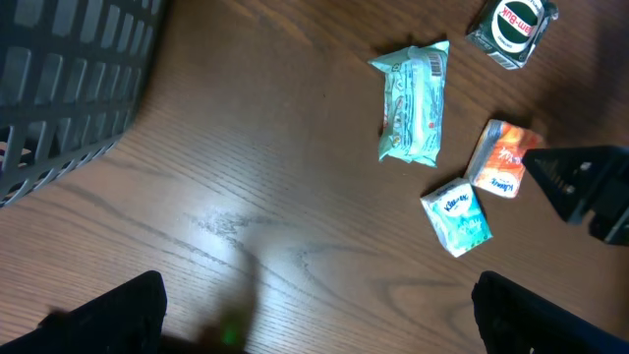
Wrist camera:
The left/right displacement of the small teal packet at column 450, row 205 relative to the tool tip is 14.2 centimetres right.
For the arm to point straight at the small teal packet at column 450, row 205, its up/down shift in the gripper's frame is 10.3 centimetres down.
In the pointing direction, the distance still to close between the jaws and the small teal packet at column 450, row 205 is 22.2 centimetres.
